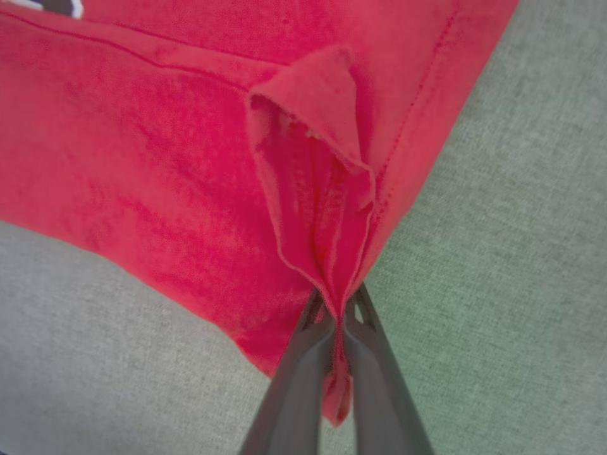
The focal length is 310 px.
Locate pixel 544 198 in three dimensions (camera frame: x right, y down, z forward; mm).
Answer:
(85, -10, 101)

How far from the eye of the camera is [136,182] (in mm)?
114

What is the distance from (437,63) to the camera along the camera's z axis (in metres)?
0.093

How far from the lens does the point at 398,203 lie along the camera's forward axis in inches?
3.94

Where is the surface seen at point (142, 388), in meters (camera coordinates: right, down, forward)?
(-0.066, 0.067, 0.134)

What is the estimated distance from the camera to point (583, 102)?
0.097 meters

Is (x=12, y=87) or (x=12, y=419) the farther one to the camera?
(x=12, y=419)

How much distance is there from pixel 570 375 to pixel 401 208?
0.095 m

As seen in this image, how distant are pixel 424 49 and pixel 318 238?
68mm

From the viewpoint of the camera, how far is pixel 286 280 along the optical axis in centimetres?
10.8

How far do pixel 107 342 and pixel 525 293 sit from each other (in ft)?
0.540

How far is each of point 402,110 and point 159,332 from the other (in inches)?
4.82

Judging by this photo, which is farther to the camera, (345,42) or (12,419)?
(12,419)

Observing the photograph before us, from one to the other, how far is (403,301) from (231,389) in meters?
0.077

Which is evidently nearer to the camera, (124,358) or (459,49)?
(459,49)

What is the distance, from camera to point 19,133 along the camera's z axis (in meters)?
0.118

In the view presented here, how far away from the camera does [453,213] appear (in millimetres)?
106

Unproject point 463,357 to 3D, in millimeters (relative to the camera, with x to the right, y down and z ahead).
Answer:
(60, 49, 113)

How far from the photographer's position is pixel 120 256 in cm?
12.0

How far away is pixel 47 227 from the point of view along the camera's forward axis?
12.4 cm
